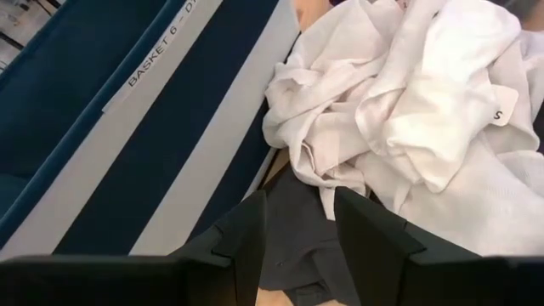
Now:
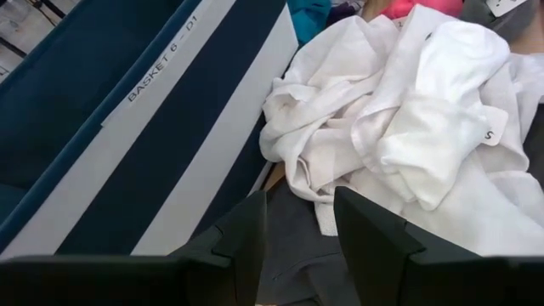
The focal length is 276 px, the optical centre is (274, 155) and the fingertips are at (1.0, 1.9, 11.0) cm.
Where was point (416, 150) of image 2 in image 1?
[423, 131]
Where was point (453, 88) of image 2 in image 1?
[461, 67]
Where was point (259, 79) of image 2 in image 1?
[260, 65]
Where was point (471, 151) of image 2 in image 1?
[479, 132]
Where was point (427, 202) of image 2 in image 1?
[434, 184]
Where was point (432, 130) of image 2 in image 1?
[439, 110]
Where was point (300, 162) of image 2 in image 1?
[304, 147]
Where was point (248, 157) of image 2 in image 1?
[251, 146]
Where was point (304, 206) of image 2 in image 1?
[309, 192]
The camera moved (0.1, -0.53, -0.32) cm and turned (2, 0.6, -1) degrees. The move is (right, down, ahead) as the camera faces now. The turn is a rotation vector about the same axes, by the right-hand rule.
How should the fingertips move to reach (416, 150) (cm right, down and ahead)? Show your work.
Same point in image 1: (423, 131)
Lens distortion: small
Corrected for the turn = (423, 131) rotated by (-2, -0.6, 1) degrees = (419, 143)
Parallax in y = 143 - 150 = -7 px, too small to triangulate
Depth: about 22.7 cm
Right of the camera = (x - centre x) * depth / focal length = (416 - 274) * 22.7 / 276 = 11.7 cm
Down from the camera = (y - centre y) * depth / focal length = (150 - 155) * 22.7 / 276 = -0.4 cm
Offset = (right, down, depth) - fingertips = (11.7, -0.4, 22.7) - (1.0, 1.9, 11.0) = (10.7, -2.3, 11.7) cm
Would closing now pinch that exact spot? no
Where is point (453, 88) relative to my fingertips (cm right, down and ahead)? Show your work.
Same point in image 1: (461, 67)
Lens distortion: small
Corrected for the turn = (461, 67) rotated by (-2, -0.6, 1) degrees = (456, 81)
Parallax in y = 81 - 88 = -7 px, too small to triangulate
Depth: about 25.4 cm
Right of the camera: about 16.7 cm
Down from the camera: about -6.2 cm
Offset = (right, down, depth) - fingertips = (16.7, -6.2, 25.4) - (1.0, 1.9, 11.0) = (15.7, -8.1, 14.4) cm
Would closing now pinch that exact spot? no
